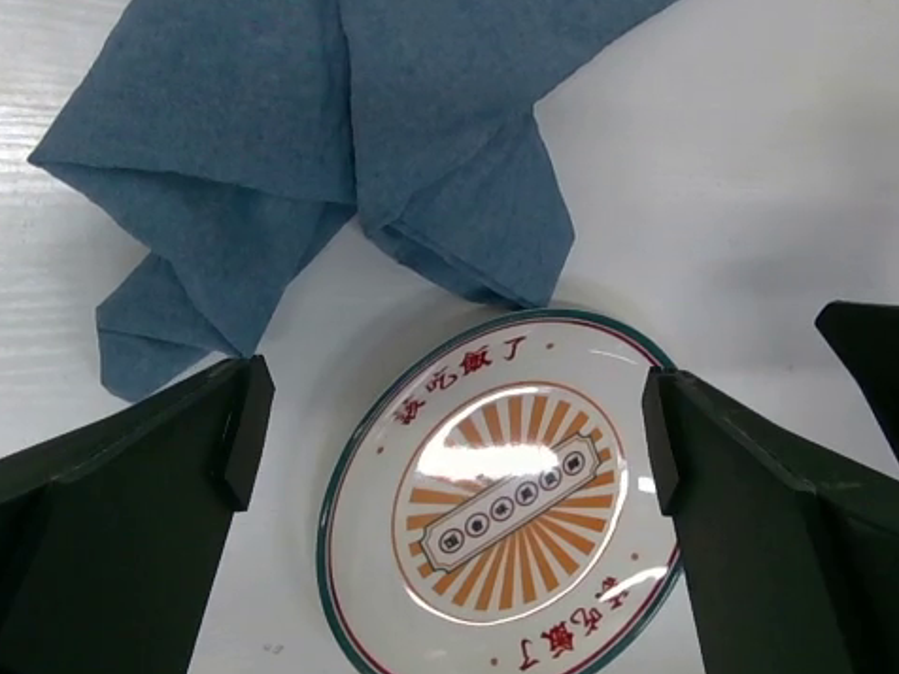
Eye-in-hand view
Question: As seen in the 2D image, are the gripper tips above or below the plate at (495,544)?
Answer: The gripper tips appear above the plate at (495,544) in the 2D image.

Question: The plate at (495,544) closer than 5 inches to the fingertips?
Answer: No.

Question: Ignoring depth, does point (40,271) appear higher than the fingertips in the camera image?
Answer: Yes.

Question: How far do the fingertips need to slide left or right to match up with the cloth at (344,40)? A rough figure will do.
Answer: 0.04 meters left, roughly.

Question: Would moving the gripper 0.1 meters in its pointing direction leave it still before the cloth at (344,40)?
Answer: Yes.

